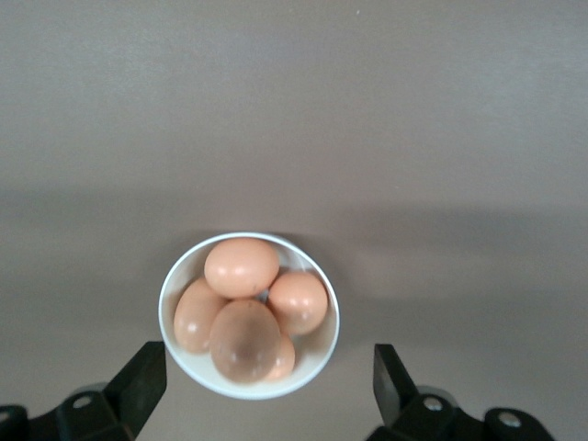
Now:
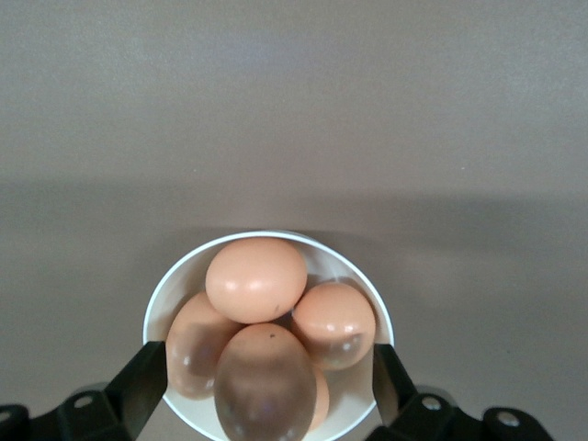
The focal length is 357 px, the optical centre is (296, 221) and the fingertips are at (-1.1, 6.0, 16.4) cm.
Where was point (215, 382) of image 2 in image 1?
[210, 341]
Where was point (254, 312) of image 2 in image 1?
[238, 291]
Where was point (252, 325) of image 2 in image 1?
[236, 300]
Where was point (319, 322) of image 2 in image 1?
[286, 299]
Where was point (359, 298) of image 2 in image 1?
[317, 283]
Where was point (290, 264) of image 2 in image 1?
[266, 257]
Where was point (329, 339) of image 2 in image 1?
[293, 311]
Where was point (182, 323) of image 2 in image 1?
[187, 299]
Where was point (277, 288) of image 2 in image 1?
[256, 274]
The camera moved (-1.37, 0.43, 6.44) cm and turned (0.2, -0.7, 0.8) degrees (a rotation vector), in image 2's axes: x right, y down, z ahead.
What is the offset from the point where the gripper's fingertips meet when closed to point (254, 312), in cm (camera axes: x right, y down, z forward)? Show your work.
Match in image 1: (238, 291)
Lens distortion: small
Corrected for the turn = (238, 291) rotated by (-0.2, 0.7, -0.8) degrees = (243, 293)
Shift in y = 293 − 312 = -19 px
Pixels from centre = 293 − 221 = 72 px
Depth = (focal length × move down − pixels from centre × move ahead) / shift = (357 × 0.43 − 72 × 6.44) / (-19) = (153.51 − 463.68) / (-19) = -310.17 / (-19) = 16.3 cm
Right of the camera = (x − centre x) × depth / focal length = (254 − 296) × 16.3 / 357 = -1.9 cm
Down from the camera = (y − centre y) × depth / focal length = (312 − 221) × 16.3 / 357 = 4.2 cm
From the fingertips = (right, down, depth) − fingertips = (-1.9, 4.2, 16.3) − (-1.1, 6.0, 16.4) = (-0.8, -1.8, -0.1) cm
Between the fingers? no
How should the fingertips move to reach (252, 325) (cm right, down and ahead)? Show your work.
Match in image 1: (236, 300)
Lens distortion: small
Corrected for the turn = (236, 300) rotated by (-0.2, 0.7, -0.8) degrees = (242, 302)
Shift in y = 302 − 325 = -23 px
Pixels from centre = 302 − 221 = 81 px
Depth = (focal length × move down − pixels from centre × move ahead) / shift = (357 × 0.43 − 81 × 6.44) / (-23) = (153.51 − 521.64) / (-23) = -368.13 / (-23) = 16.0 cm
Right of the camera = (x − centre x) × depth / focal length = (252 − 296) × 16.0 / 357 = -2.0 cm
Down from the camera = (y − centre y) × depth / focal length = (325 − 221) × 16.0 / 357 = 4.7 cm
From the fingertips = (right, down, depth) − fingertips = (-2.0, 4.7, 16.0) − (-1.1, 6.0, 16.4) = (-0.9, -1.3, -0.4) cm
Between the fingers? maybe
